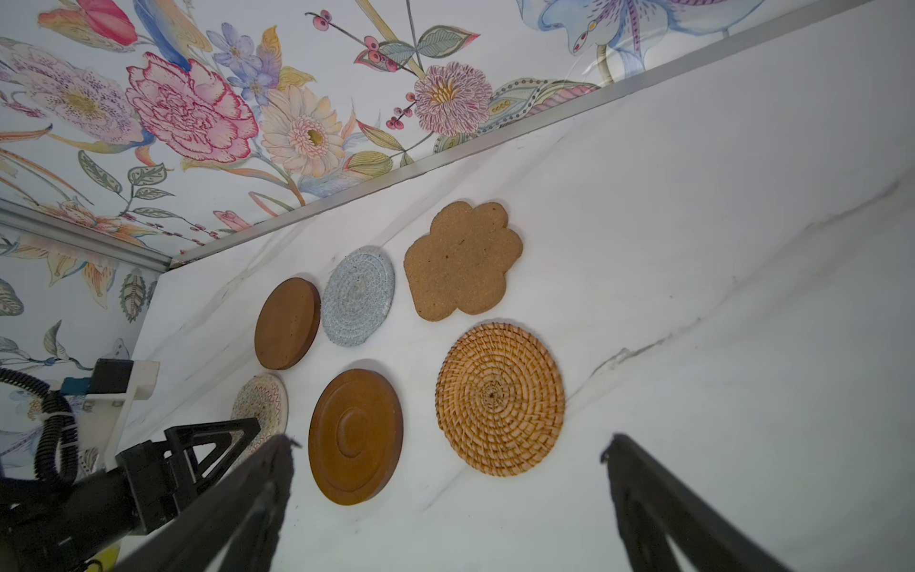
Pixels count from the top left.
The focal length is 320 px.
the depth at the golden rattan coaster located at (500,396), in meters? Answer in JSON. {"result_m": 0.252}
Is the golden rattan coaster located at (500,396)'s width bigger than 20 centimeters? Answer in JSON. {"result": false}
